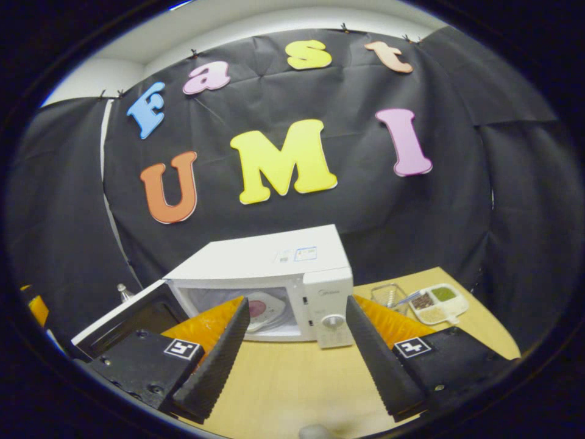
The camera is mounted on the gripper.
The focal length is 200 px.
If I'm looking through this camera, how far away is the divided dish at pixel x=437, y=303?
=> 374 millimetres
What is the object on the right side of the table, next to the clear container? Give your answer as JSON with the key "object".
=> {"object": "white divided dish"}
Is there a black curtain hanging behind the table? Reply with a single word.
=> Yes
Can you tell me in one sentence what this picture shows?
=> A fisheye view past two black and orange gripper fingers shows an open white microwave on a wooden table, with a divided dish to its right and colorful letters on a black curtain behind.
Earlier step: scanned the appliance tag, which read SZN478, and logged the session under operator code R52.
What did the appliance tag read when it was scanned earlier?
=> The appliance tag read SZN478.
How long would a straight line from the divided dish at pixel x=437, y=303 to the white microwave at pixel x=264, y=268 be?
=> 480 millimetres
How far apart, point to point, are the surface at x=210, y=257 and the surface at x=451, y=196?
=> 930 millimetres
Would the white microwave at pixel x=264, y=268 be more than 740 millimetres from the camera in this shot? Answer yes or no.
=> No
